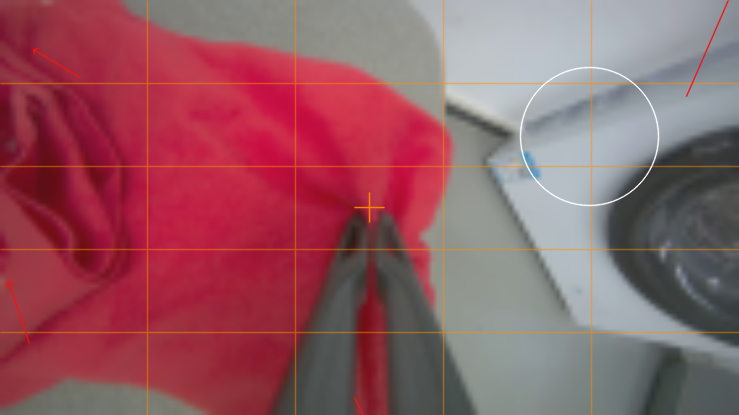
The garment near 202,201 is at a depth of 13.7 cm.
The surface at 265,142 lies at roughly 14.4 cm from the camera.
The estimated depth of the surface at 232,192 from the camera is 14.1 cm.
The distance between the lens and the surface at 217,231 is 13.8 cm.
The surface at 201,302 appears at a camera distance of 13.3 cm.
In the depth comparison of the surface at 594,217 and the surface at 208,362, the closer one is the surface at 208,362.
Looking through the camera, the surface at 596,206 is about 61.2 cm away.
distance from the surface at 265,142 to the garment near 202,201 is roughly 4.2 cm
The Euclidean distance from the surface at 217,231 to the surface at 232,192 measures 2.1 cm.
